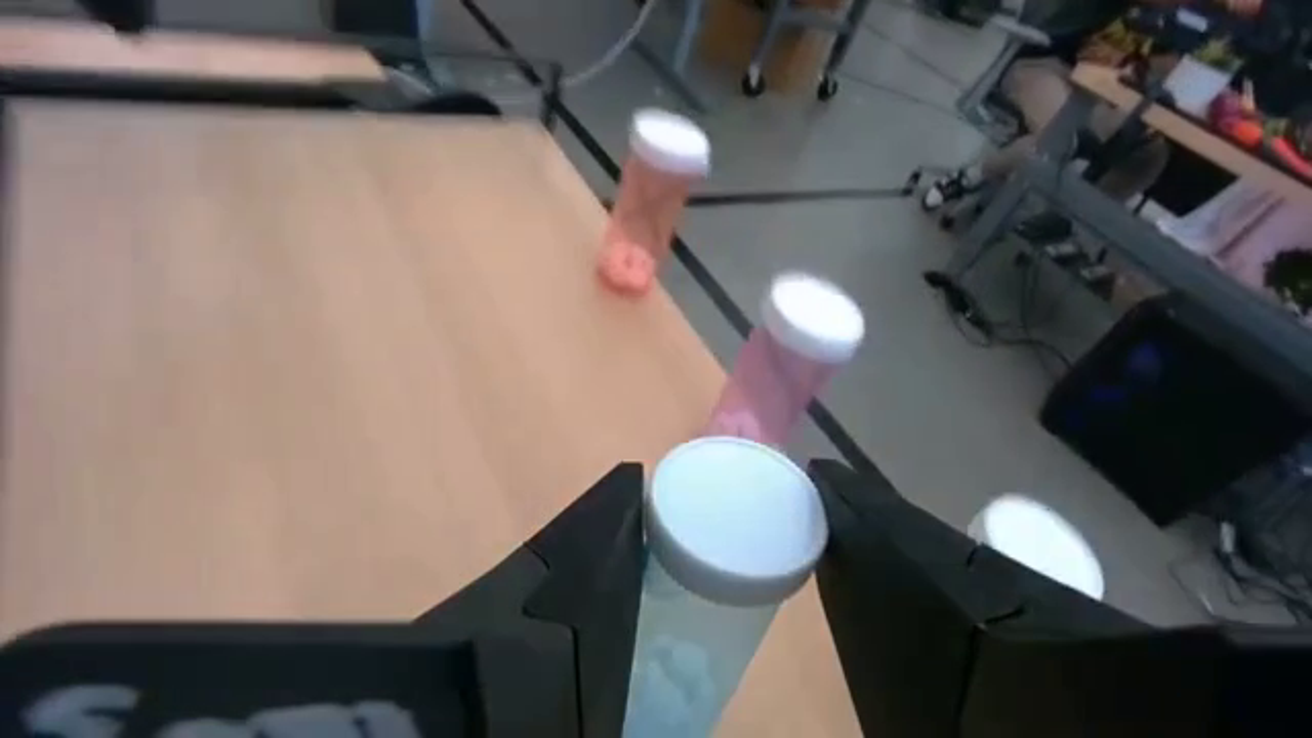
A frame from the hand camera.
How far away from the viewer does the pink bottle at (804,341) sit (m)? approximately 0.175 m
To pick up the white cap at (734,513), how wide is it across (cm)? approximately 2.5 cm
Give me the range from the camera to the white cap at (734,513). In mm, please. approximately 96 mm
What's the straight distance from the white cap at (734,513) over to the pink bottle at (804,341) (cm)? approximately 8.8 cm
